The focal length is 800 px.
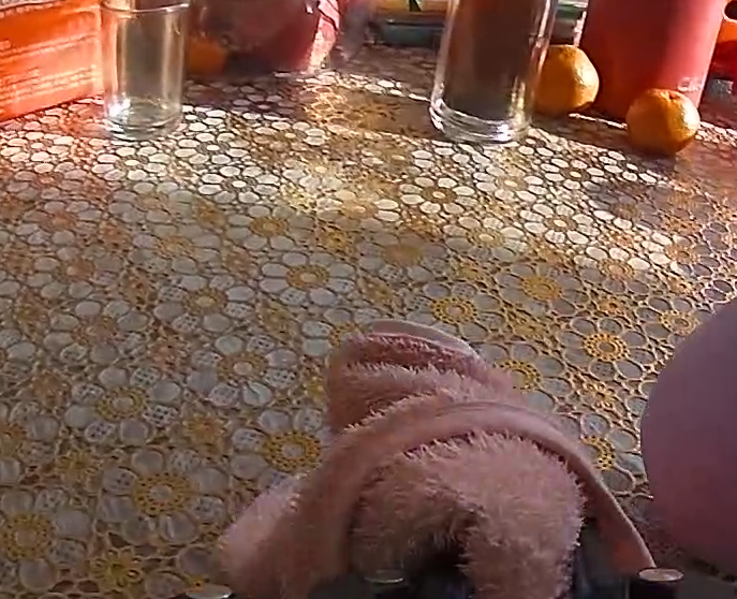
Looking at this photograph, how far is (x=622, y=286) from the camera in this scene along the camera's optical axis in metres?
0.38

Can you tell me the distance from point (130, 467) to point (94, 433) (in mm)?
21

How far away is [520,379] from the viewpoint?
31.4cm

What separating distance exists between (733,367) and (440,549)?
0.12 m

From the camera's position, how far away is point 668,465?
212 mm

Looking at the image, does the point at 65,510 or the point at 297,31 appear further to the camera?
the point at 297,31

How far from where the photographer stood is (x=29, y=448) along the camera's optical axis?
0.26 meters

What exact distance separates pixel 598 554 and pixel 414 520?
1.04 inches

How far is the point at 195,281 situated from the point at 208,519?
0.13m

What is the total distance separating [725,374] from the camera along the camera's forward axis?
195mm

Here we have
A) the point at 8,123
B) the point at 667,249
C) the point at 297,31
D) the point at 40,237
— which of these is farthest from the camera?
the point at 297,31

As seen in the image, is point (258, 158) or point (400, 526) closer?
point (400, 526)

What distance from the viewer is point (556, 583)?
0.340 feet

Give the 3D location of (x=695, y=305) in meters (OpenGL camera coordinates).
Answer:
(0.159, -0.002, -0.369)

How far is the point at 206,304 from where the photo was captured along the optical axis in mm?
334

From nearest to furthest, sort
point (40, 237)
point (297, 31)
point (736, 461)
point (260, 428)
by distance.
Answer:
point (736, 461), point (260, 428), point (40, 237), point (297, 31)

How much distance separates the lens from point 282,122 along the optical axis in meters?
0.48

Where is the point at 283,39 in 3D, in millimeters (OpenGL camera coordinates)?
(-63, 178, -533)

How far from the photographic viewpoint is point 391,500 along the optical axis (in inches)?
4.44

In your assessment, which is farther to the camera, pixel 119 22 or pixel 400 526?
pixel 119 22

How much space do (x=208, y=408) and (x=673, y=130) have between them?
1.188 feet

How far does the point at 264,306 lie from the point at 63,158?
18.1 cm

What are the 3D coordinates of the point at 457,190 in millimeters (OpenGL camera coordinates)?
(48, 60, -438)
